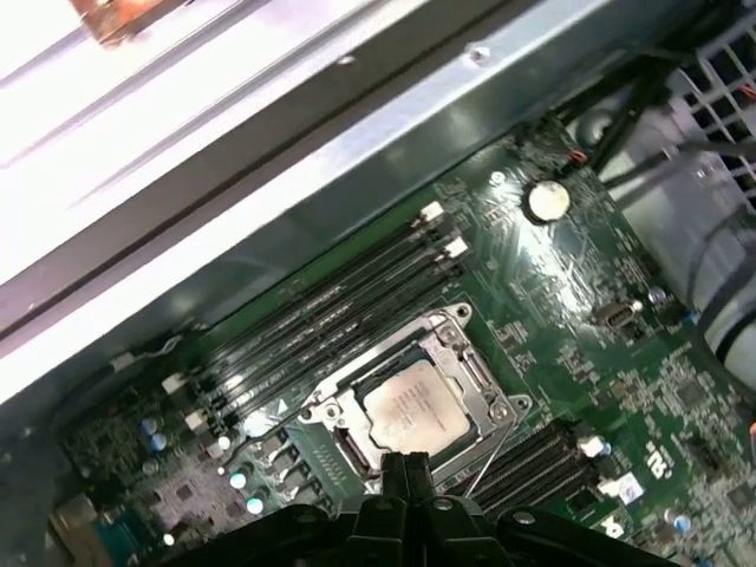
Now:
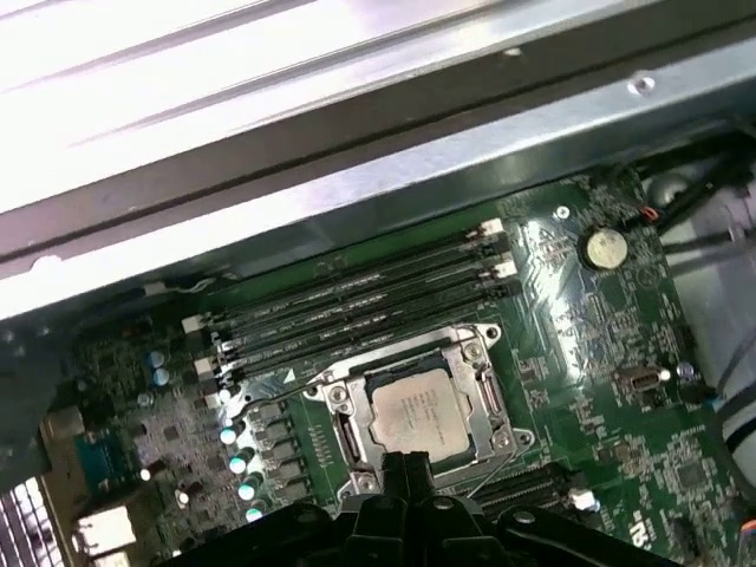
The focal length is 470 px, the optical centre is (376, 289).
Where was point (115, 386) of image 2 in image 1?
[118, 463]
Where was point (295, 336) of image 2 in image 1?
[276, 366]
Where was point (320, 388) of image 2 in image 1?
[313, 409]
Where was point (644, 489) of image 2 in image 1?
[650, 420]
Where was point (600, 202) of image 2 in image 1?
[531, 158]
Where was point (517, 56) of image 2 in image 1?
[350, 63]
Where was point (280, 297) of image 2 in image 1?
[251, 333]
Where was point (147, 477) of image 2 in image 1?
[171, 541]
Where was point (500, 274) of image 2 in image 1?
[452, 254]
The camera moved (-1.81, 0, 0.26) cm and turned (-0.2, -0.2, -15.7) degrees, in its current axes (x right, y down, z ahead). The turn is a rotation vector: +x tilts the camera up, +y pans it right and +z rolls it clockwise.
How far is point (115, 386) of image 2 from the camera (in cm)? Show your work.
Same point in image 1: (118, 463)
Lens distortion: small
Corrected for the turn = (118, 463) rotated by (0.2, 0.2, 15.7) degrees = (83, 385)
Shift in x = 83 − 115 = -32 px
Pixels from centre = 83 − 376 = -293 px
Depth = (focal length × move right − pixels from centre × move ahead) / shift = (470 × (-1.81) − (-293) × 0.26) / (-32) = (-850.7 − (-76.18)) / (-32) = -774.52 / (-32) = 24.2 cm
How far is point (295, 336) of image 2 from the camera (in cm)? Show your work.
Same point in image 1: (276, 366)
Lens distortion: small
Corrected for the turn = (276, 366) rotated by (0.2, 0.2, 15.7) degrees = (261, 335)
Shift in x = 261 − 295 = -34 px
Pixels from centre = 261 − 376 = -115 px
Depth = (focal length × move right − pixels from centre × move ahead) / shift = (470 × (-1.81) − (-115) × 0.26) / (-34) = (-850.7 − (-29.9)) / (-34) = -820.8 / (-34) = 24.1 cm
